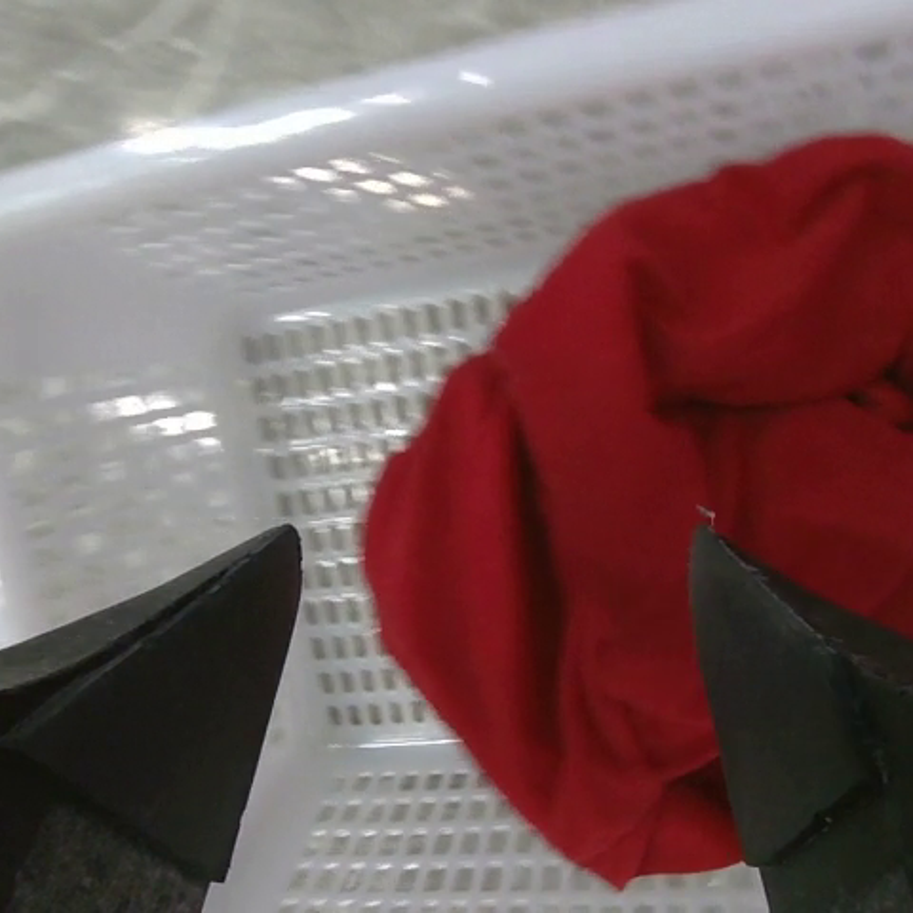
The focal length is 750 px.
(1) How far forward, along the gripper's axis, is the red cloth seen at (x=837, y=347) from the tips of the jaws (inches)?
Solution: around 2.4in
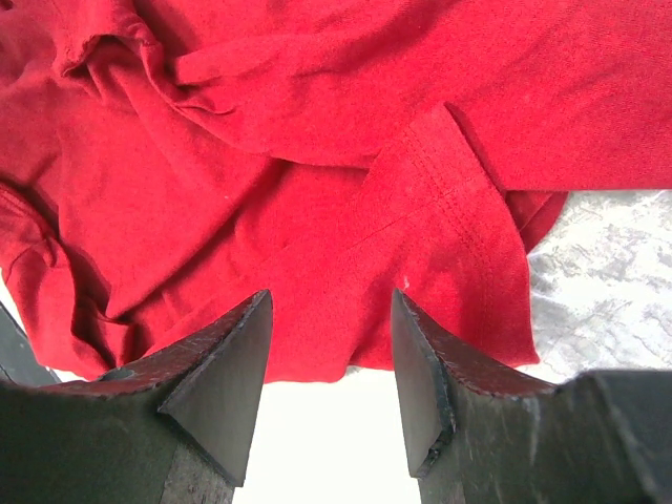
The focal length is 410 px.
(2) How far forward, along the gripper's axis, is the red cloth seen at (x=328, y=152) from the tips of the jaws (inches)?
Solution: around 3.5in
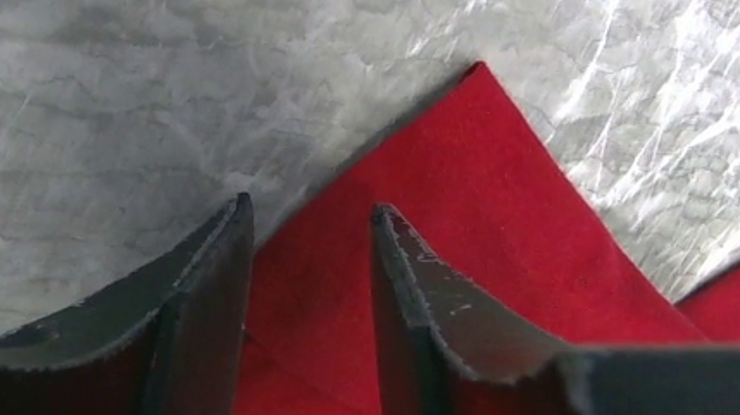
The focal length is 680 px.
(3) How far forward, along the gripper's axis, is the red cloth seen at (x=466, y=173) from the tips of the jaws (inches)?
Solution: around 0.7in
